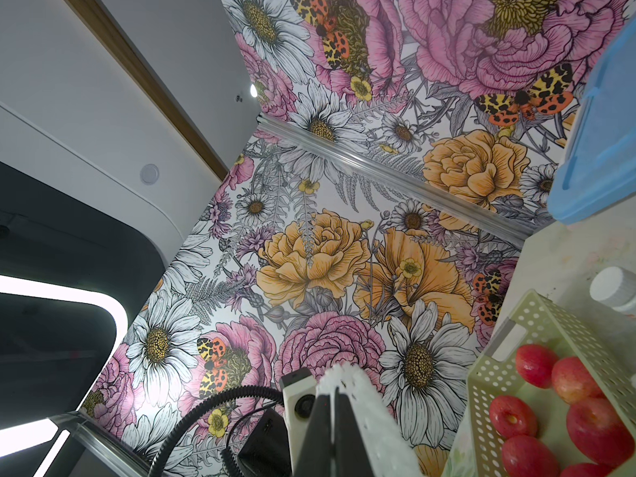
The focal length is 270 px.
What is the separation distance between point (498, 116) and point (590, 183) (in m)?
0.395

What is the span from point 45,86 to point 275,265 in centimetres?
142.0

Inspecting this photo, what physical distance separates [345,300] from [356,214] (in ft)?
0.855

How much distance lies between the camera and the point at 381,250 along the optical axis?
32.40 inches

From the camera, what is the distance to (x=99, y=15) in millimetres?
1474

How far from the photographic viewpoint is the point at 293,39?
693 millimetres

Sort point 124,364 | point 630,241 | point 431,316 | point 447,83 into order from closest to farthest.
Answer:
point 630,241
point 447,83
point 431,316
point 124,364

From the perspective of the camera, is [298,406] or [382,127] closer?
[298,406]

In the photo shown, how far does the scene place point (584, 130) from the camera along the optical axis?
0.901 ft

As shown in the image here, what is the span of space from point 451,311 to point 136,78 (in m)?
2.042

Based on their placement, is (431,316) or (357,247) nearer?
(431,316)

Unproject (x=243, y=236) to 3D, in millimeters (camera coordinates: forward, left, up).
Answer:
(917, 243, 3)

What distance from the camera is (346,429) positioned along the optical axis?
71mm

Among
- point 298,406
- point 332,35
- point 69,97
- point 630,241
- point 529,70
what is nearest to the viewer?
point 298,406

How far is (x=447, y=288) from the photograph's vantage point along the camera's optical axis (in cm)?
75.5

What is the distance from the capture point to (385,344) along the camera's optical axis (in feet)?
2.403

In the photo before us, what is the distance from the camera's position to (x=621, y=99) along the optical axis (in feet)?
0.781

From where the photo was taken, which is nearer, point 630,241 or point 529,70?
point 630,241

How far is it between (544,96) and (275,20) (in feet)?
1.966

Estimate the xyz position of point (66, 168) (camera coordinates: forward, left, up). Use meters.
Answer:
(1.509, 1.304, 0.336)

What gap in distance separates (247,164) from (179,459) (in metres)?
0.856

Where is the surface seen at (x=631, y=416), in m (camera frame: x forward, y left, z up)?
(0.213, -0.270, -0.143)

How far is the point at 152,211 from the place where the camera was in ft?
6.681
